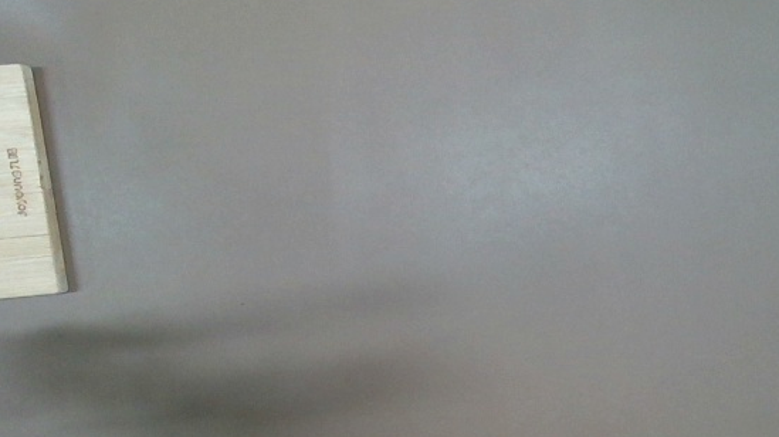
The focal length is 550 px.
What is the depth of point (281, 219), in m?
0.592
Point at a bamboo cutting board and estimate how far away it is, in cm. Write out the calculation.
Position in the image: (31, 266)
Endpoints: (32, 73), (32, 294)
Apparent span = 294 − 73 = 221 px
True span ≈ 23.0 cm
Depth = focal length × true span / apparent span = 550 × 23.0 / 221 = 57.2 cm
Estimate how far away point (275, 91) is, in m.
0.577
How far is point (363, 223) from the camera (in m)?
0.596
